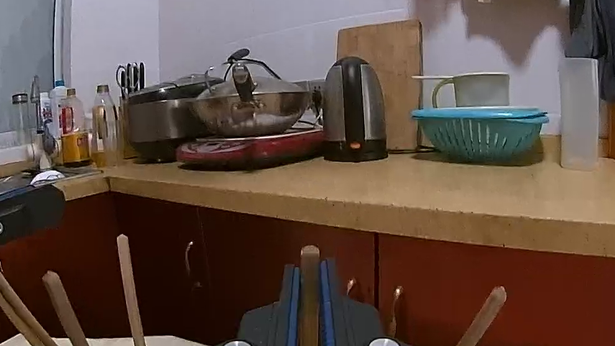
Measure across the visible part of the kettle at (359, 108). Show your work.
Actual size ≈ 13.4 cm
Endpoints: (323, 110), (384, 107)
Size in pixels = √((384 - 323)² + (110 - 107)²) = 61 px
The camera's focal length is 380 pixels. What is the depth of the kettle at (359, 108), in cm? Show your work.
Depth = focal length · actual size / size in pixels = 380 · 13.4 / 61 = 83.5 cm
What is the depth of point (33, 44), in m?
1.240
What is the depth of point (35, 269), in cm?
71.3
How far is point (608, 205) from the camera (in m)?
0.366
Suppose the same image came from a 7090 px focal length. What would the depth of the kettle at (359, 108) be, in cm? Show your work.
Depth = focal length · actual size / size in pixels = 7090 · 13.4 / 61 = 1557.5 cm
